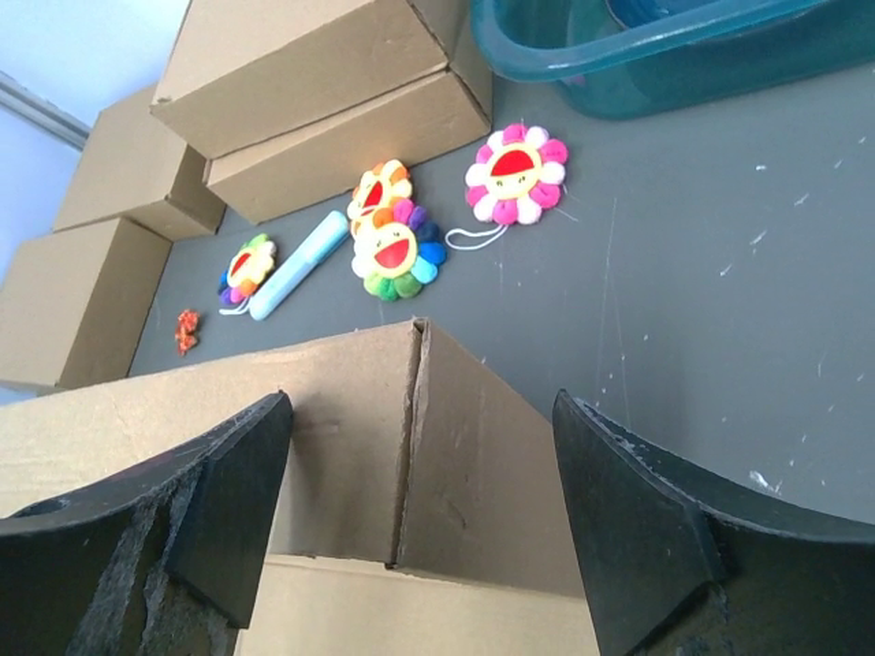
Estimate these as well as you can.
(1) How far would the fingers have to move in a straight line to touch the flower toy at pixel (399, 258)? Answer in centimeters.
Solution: 24.3
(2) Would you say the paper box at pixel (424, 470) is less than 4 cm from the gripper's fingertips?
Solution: yes
